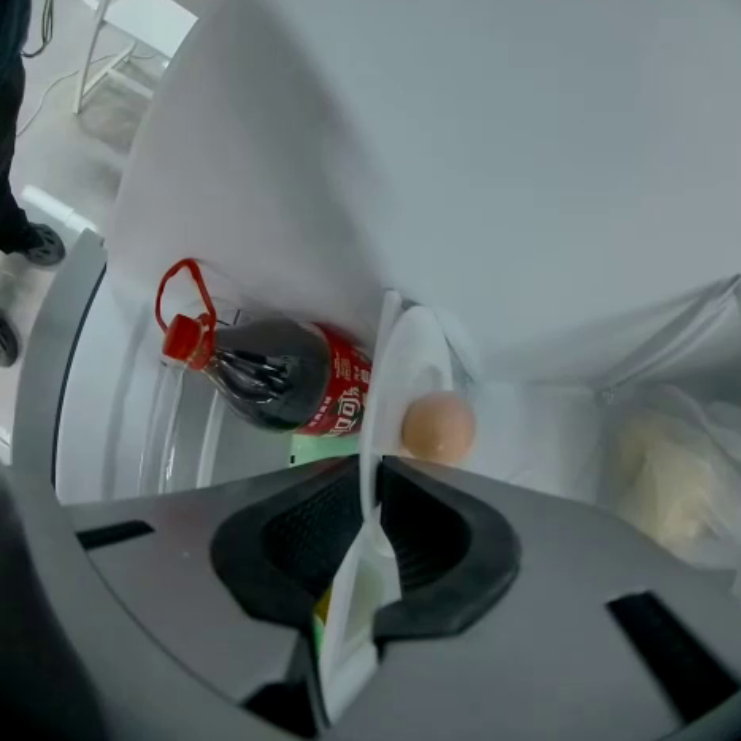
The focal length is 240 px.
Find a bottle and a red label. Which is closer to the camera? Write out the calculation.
Bottle: pixel (283, 373), depth ≈ 16.7 cm
Red label: pixel (340, 413), depth ≈ 20.3 cm
Depths: 16.7 < 20.3
Closer to the camera: bottle
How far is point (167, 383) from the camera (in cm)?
24.6
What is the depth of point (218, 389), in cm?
15.6
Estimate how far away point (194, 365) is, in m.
0.137
